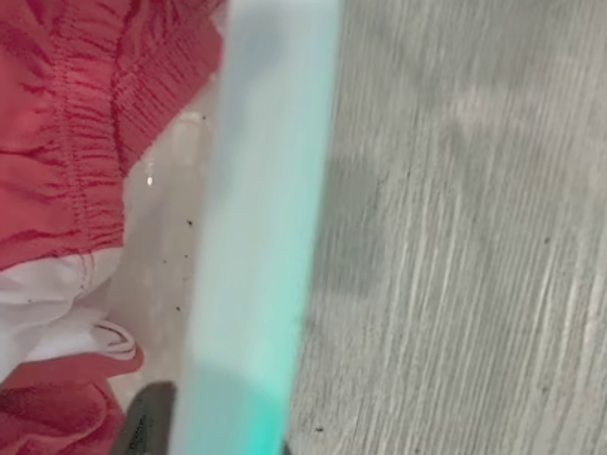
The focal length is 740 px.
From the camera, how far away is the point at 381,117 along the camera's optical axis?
261 mm

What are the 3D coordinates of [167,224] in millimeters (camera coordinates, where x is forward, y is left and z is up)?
(214, 40, 1)

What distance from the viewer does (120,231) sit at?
18.8cm

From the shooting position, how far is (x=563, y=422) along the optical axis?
0.883 feet

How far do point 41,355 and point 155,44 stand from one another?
0.285 feet

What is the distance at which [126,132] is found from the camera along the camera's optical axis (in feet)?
0.61

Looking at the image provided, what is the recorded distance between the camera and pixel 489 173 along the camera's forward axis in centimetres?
26.1

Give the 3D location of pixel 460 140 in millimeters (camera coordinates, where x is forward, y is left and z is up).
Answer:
(260, -51, 29)

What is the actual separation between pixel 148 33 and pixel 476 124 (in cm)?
12.5

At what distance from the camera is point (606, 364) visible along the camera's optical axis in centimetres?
26.5

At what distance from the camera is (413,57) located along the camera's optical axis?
258 mm

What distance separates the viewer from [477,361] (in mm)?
269

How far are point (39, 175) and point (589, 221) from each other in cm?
18.0

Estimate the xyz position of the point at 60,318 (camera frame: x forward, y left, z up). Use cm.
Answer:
(19.0, 6.6, -2.4)

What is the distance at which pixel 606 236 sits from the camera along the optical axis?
10.26 inches
